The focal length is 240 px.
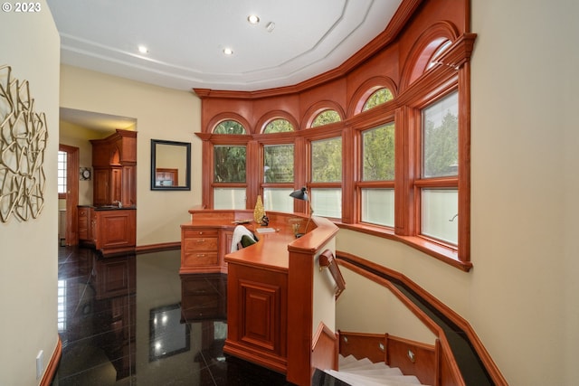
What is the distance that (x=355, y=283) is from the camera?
131 inches

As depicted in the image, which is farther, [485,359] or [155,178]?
[155,178]

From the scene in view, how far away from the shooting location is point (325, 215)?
4395mm

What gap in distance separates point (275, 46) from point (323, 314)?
363 centimetres

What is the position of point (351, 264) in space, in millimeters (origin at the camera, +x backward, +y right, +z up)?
(-3438, 901, -1039)

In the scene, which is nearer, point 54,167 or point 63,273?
point 54,167

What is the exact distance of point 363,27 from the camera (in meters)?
2.96

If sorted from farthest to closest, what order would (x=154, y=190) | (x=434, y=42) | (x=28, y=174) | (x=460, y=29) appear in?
(x=154, y=190) → (x=434, y=42) → (x=460, y=29) → (x=28, y=174)

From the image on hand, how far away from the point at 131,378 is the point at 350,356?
8.75 feet

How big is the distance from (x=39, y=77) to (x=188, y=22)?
7.39 ft

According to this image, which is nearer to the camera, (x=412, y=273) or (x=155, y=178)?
(x=412, y=273)

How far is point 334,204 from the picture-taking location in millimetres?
4246

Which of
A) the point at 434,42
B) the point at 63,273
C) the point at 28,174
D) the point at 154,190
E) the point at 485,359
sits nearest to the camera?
the point at 28,174

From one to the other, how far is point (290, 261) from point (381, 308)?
1.92m

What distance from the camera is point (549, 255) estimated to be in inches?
40.9

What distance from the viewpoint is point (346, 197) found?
3.85 m

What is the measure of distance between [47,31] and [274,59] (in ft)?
9.79

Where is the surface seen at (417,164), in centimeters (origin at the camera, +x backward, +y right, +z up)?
(-269, 146, 33)

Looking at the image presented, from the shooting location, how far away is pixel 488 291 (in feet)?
4.99

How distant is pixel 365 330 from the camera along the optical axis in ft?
10.1

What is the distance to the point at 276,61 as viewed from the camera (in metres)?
4.00

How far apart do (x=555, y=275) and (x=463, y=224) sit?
82cm

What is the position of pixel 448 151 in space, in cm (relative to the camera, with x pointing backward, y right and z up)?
(-225, 151, 40)
